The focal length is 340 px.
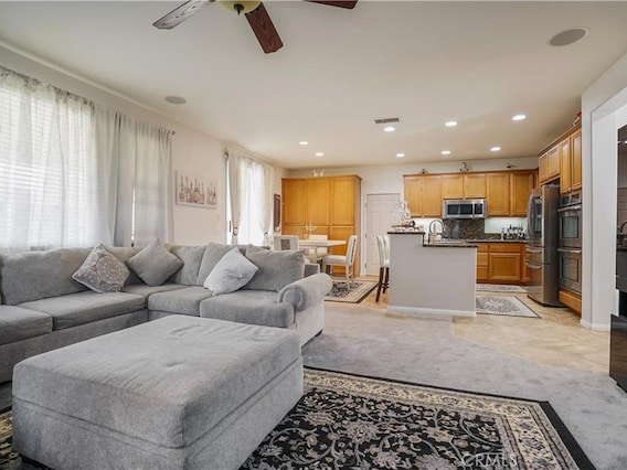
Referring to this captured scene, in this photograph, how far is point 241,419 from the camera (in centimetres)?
145

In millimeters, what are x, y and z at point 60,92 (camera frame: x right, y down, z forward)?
(-2487, -1403, 3259)

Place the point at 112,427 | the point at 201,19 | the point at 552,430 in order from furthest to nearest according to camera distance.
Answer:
the point at 201,19 > the point at 552,430 > the point at 112,427

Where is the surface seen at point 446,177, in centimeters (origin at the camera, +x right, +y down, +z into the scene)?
(288, -126, 735)

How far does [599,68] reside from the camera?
3.26 metres

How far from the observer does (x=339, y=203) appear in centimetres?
776

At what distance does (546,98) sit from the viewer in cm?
397

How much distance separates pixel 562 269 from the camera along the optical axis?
4593 millimetres

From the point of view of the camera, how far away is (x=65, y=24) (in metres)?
2.53

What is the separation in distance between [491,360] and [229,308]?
220 cm

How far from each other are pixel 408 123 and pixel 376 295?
103 inches

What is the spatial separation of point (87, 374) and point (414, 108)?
4.27 metres

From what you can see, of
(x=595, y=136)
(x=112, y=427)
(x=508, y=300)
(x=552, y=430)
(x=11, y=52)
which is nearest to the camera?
(x=112, y=427)

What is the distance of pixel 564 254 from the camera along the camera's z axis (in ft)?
14.6

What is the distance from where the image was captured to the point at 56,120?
10.6 feet

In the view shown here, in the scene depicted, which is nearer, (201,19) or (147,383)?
(147,383)

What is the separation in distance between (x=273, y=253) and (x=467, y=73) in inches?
103

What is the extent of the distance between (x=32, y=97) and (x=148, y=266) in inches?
73.0

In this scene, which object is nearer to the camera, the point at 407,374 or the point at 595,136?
the point at 407,374

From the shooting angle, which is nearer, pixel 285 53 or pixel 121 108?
pixel 285 53

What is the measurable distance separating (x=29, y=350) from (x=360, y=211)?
679cm

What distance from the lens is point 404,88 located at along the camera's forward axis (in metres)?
3.69

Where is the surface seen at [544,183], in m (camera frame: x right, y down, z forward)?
(3.55, -0.79, 5.23)
